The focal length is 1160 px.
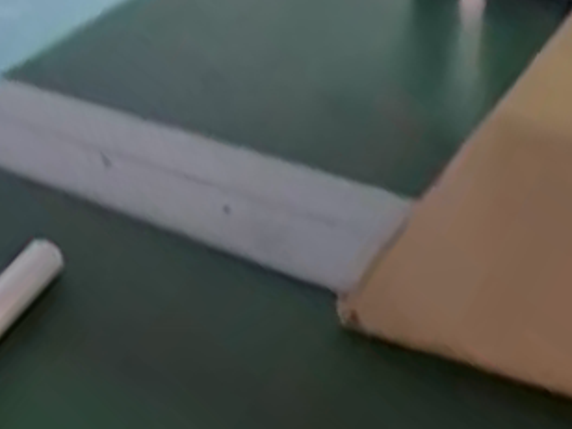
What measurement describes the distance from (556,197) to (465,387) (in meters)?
0.12

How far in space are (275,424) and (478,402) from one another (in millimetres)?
114

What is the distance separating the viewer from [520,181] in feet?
2.11

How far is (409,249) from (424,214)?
0.03 metres

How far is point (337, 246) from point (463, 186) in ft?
0.26

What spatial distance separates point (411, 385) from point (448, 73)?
48.0cm

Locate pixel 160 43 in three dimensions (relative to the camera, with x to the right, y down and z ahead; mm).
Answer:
(-99, -135, 912)

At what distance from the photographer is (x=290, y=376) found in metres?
0.53

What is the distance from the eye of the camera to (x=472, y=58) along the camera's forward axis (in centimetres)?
99.6

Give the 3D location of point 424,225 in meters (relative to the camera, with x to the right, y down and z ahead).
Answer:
(0.074, 0.006, 0.622)

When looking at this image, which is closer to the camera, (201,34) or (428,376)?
(428,376)

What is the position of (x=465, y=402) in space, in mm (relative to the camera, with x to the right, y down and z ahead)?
(89, 93, 586)

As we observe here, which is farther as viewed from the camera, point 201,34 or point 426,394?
point 201,34

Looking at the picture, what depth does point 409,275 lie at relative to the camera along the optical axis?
593 mm

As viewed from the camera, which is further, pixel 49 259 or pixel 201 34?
pixel 201 34

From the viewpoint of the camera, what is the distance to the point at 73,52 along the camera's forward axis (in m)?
0.88

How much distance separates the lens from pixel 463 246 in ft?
1.99

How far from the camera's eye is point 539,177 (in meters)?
0.64

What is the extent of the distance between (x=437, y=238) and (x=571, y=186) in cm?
8.6

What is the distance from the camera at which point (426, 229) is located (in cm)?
61.9

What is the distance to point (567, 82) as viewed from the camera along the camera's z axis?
0.78m
